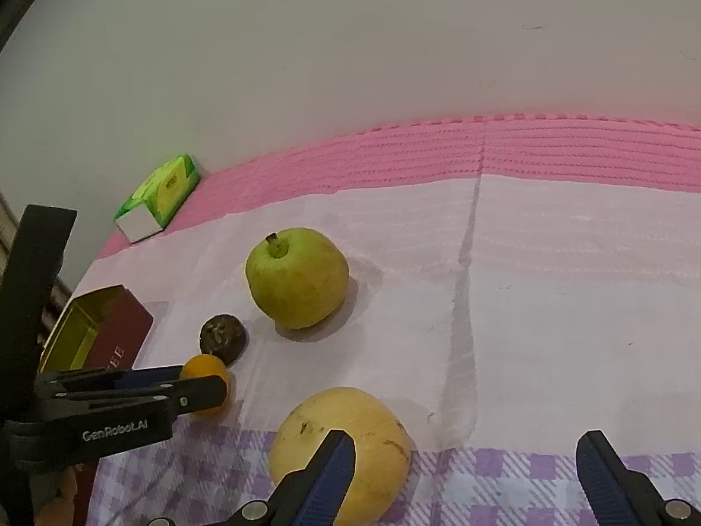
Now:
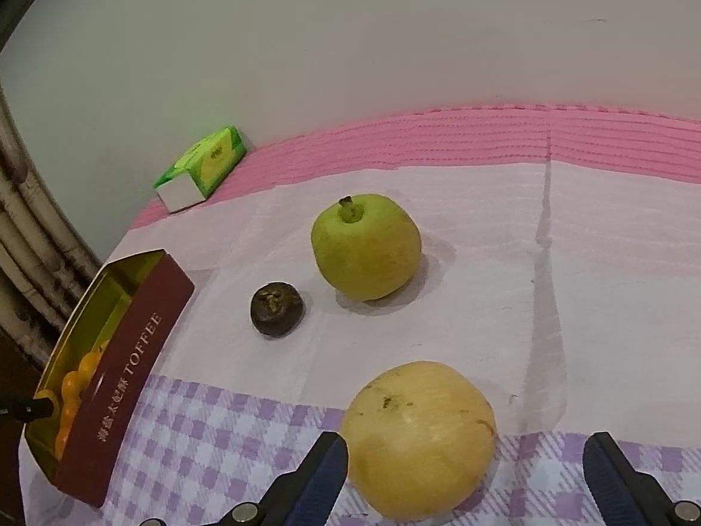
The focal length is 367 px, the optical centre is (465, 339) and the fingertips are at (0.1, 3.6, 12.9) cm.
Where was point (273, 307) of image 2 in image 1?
[218, 339]
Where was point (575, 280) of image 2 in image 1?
[495, 297]
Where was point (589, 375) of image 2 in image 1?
[502, 391]
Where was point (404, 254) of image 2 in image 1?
[329, 284]
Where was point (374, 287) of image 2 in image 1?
[304, 317]
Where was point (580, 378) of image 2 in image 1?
[492, 395]
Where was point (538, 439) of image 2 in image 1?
[451, 455]
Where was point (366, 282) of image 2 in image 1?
[296, 312]
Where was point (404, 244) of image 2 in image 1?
[328, 274]
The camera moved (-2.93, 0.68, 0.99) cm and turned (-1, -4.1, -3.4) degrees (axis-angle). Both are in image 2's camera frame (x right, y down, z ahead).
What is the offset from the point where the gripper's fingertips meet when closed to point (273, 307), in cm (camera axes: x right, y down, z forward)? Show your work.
Same point in image 1: (218, 339)
Lens distortion: too large to triangulate
Depth by eye ≈ 21.3 cm
Right of the camera ≈ -12.4 cm
Down from the camera ≈ -2.1 cm
From the fingertips = (right, down, depth) - fingertips = (-12.4, -2.1, 21.3) - (0.1, 3.6, 12.9) = (-12.5, -5.7, 8.4) cm
Between the fingers? no
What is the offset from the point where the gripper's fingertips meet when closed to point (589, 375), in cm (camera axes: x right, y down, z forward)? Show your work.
Same point in image 1: (502, 391)
Lens distortion: too large to triangulate
Depth by eye ≈ 17.2 cm
Right of the camera ≈ 6.1 cm
Down from the camera ≈ 1.7 cm
From the fingertips = (right, down, depth) - fingertips = (6.1, 1.7, 17.2) - (0.1, 3.6, 12.9) = (6.0, -1.9, 4.3) cm
Between the fingers? no
